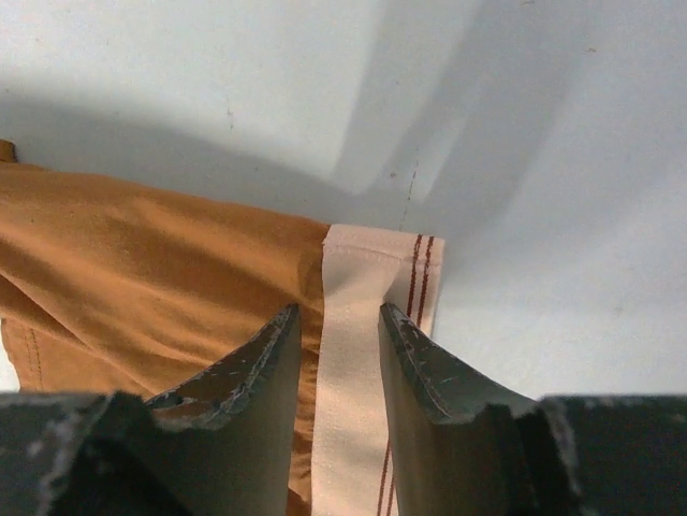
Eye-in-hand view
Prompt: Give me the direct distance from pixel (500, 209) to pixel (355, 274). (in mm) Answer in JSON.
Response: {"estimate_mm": 47}

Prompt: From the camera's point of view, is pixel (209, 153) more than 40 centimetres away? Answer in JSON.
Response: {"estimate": false}

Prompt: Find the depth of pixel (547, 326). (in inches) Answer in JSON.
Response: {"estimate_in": 5.5}

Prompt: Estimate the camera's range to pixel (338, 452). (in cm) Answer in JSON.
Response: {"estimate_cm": 16.7}

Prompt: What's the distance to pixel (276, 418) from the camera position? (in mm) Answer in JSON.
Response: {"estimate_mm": 92}

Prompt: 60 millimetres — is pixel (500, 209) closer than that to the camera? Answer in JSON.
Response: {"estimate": false}

